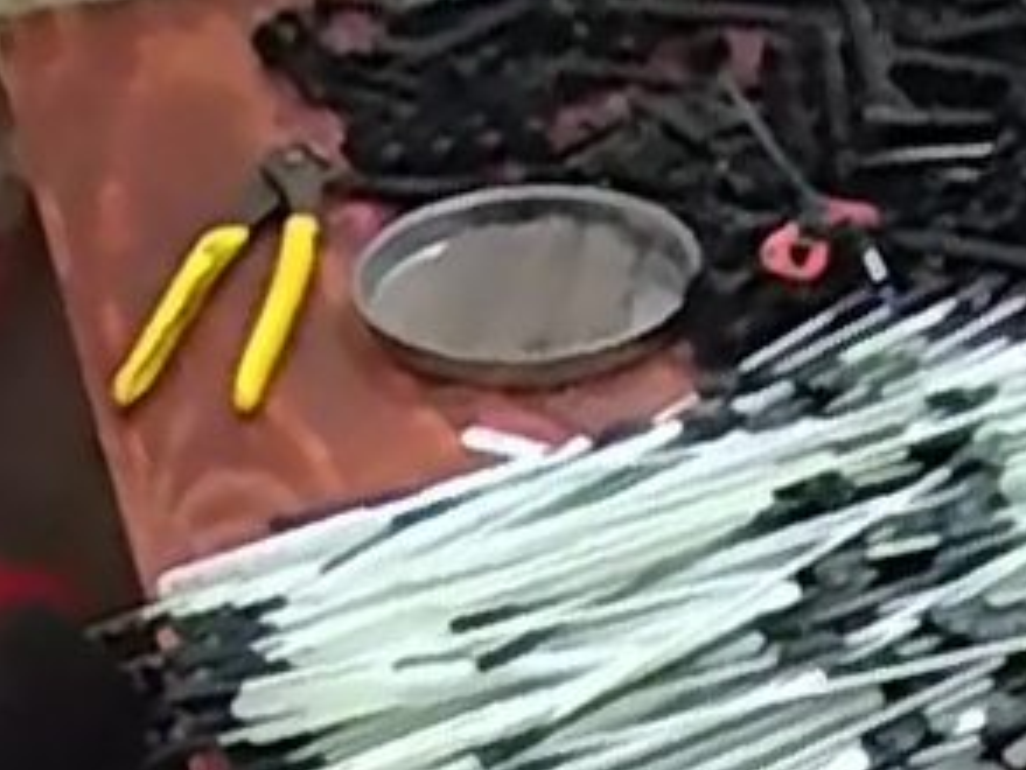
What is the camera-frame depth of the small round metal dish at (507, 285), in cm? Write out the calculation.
Edges: (352, 272), (701, 272)
True size across the view ≈ 14.0 cm
Size in pixels = 701 - 352 = 349 px
Focal length ≈ 2080 px
Depth = focal length · true size / size in pixels = 2080 · 14.0 / 349 = 83.4 cm
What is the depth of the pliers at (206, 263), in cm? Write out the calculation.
Edges: (285, 143), (135, 405)
True size across the view ≈ 12.6 cm
Size in pixels = √((285 - 135)² + (405 - 143)²) = 302 px
Depth = focal length · true size / size in pixels = 2080 · 12.6 / 302 = 86.8 cm
